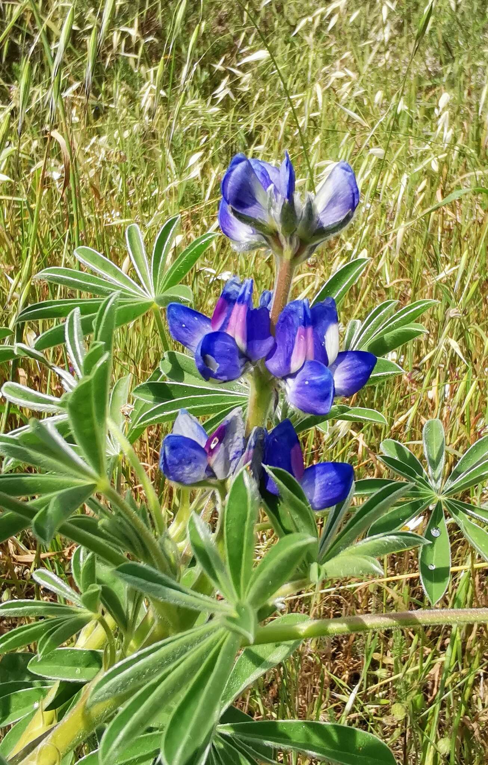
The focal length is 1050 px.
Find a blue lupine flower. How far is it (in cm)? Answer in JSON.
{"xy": [281, 207], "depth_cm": 23.1}
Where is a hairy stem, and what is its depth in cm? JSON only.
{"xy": [138, 529], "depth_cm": 21.9}
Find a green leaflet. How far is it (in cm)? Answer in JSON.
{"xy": [241, 531], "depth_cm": 20.8}
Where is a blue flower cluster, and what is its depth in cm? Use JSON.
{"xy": [267, 346], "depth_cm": 22.8}
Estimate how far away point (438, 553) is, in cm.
27.3
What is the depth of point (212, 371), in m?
0.23
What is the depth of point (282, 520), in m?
0.22
